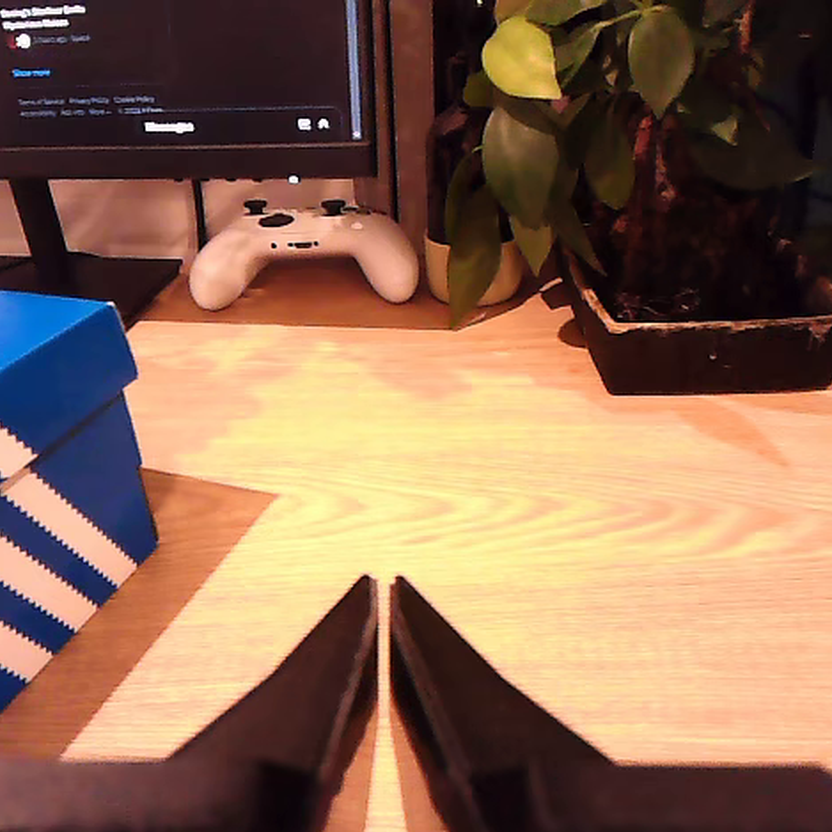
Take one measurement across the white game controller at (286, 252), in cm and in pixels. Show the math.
Real size ≈ 14.9 cm
Edge pixels: (198, 256), (412, 248)
Size in pixels = √((412 - 198)² + (256 - 248)²) = 214 px
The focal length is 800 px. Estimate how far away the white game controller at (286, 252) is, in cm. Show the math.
Depth = focal length × real size / size in pixels = 800 × 14.9 / 214 = 55.7 cm
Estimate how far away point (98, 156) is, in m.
0.449
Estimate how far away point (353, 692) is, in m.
0.094
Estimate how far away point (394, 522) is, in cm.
35.6
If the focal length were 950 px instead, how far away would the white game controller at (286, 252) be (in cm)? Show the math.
Depth = focal length × real size / size in pixels = 950 × 14.9 / 214 = 66.1 cm
